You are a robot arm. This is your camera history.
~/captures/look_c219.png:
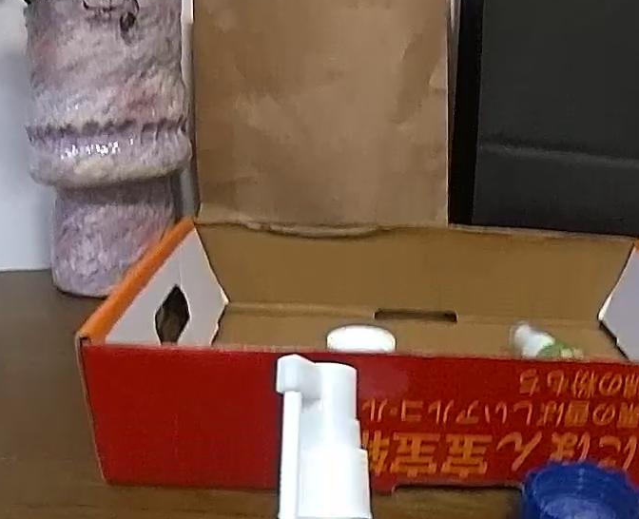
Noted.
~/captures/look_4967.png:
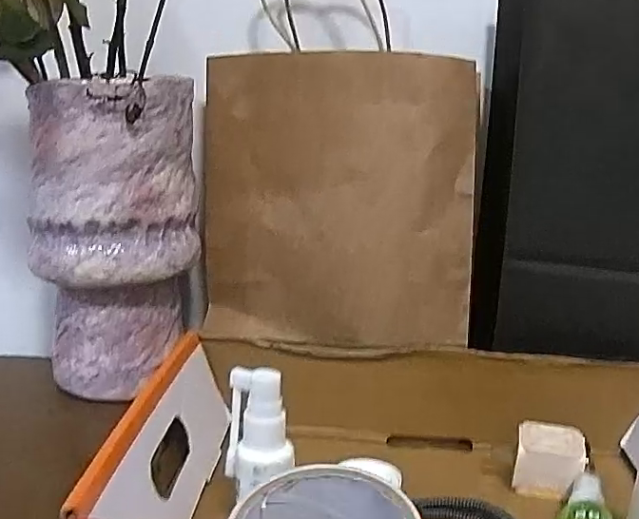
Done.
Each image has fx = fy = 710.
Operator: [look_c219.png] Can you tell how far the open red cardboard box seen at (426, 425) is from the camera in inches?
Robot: 11.3
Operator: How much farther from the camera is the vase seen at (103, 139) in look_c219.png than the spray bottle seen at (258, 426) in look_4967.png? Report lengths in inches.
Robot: 7.4
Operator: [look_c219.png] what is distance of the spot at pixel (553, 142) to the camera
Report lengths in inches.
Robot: 20.2
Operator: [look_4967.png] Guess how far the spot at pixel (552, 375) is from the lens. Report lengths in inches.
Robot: 18.0
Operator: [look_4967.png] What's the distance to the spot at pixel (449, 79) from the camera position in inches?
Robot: 20.3
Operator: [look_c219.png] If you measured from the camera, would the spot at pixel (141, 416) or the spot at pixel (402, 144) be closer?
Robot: spot at pixel (141, 416)
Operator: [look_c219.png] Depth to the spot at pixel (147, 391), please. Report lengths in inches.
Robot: 11.3
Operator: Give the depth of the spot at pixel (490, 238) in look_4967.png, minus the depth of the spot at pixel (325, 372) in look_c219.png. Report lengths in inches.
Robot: 14.3
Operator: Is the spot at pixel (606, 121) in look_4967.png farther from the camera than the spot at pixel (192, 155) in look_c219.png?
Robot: No.
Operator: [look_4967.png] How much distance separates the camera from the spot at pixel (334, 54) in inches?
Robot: 20.5
